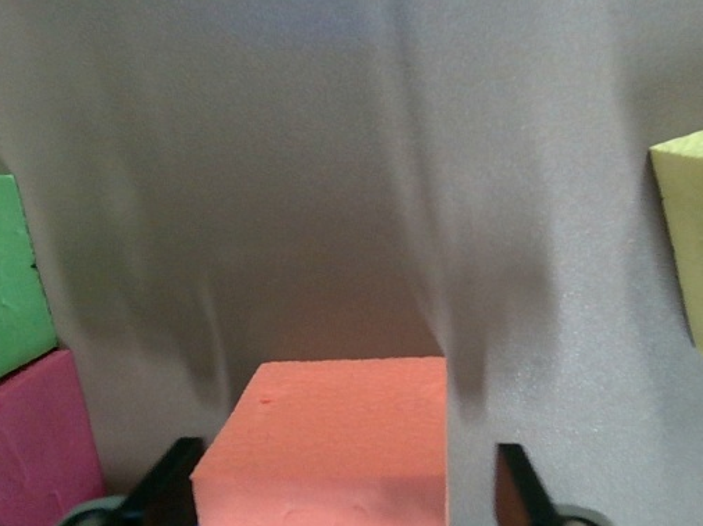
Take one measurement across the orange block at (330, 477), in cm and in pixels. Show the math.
Physical span ≈ 5.5 cm
Opposite edges: (193, 479), (445, 477)
Span in the image = √((445 - 193)² + (479 - 477)²) = 252 px
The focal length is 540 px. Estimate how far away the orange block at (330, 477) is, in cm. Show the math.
Depth = focal length × physical span / span in the image = 540 × 5.5 / 252 = 11.8 cm
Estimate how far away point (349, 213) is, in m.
0.160
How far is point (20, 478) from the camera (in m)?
0.158
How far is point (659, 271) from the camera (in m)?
0.156
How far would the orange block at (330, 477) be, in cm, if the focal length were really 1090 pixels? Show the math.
Depth = focal length × physical span / span in the image = 1090 × 5.5 / 252 = 23.8 cm
